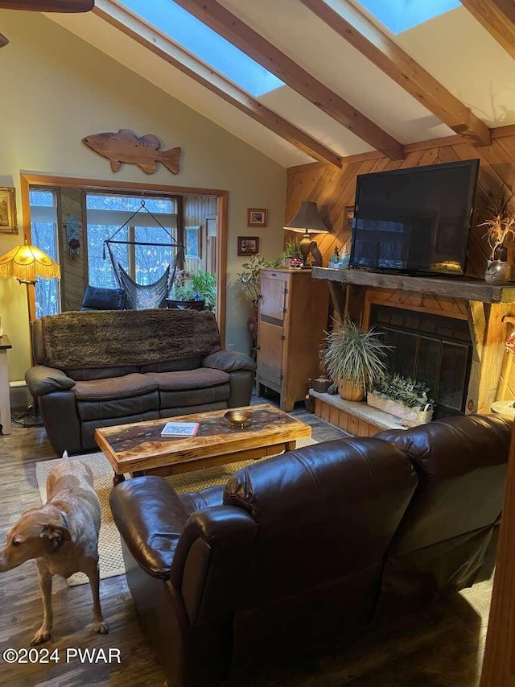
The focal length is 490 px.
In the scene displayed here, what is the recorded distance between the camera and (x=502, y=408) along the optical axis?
3.01 metres

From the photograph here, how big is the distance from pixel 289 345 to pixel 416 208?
1637mm

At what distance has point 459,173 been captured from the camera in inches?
121

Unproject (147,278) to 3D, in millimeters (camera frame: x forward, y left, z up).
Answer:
(7633, 1714, 1017)

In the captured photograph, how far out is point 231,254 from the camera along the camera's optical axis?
525 cm

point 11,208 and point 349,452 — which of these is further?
point 11,208

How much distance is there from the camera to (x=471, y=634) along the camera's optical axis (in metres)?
1.98

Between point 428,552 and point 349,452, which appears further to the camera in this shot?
point 428,552

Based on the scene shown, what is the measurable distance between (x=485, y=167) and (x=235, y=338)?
3.08 metres

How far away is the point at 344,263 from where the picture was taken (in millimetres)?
4145

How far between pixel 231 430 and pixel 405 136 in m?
2.56

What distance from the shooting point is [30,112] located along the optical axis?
13.6ft

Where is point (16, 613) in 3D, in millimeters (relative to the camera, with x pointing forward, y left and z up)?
(2061, 1015, -1136)

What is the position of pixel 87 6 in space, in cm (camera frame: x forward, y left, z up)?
(164, 57, 113)

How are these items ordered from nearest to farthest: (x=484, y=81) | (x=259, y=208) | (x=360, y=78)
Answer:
(x=484, y=81) → (x=360, y=78) → (x=259, y=208)

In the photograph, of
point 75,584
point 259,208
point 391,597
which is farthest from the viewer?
point 259,208

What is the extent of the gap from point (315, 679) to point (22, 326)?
3.75 meters

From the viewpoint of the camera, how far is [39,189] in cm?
662

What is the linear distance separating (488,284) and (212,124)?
10.7 feet

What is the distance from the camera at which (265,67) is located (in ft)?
10.9

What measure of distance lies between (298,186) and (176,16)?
2040mm

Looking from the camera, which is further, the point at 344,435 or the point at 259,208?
the point at 259,208

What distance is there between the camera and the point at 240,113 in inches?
177
